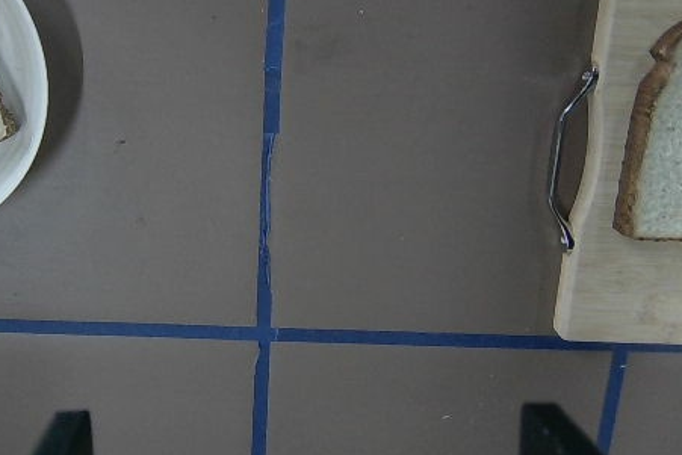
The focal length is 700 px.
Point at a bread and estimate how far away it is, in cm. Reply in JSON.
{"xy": [675, 177], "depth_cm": 41.0}
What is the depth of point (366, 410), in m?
0.482
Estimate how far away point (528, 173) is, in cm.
43.7
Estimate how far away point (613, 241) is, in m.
0.432
